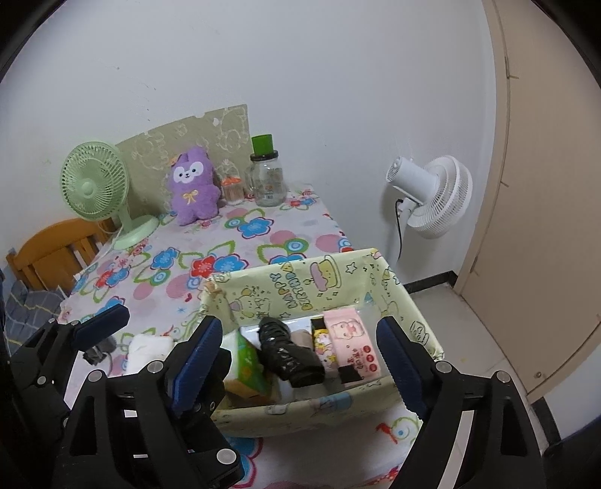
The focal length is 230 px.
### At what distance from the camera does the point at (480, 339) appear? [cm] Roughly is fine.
89 cm

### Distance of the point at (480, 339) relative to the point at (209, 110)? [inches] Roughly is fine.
60 in

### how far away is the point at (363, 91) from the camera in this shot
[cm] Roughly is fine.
57 cm

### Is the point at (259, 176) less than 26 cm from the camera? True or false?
false

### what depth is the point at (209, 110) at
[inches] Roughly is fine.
21 in

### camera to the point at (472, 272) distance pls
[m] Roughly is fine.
1.01 m

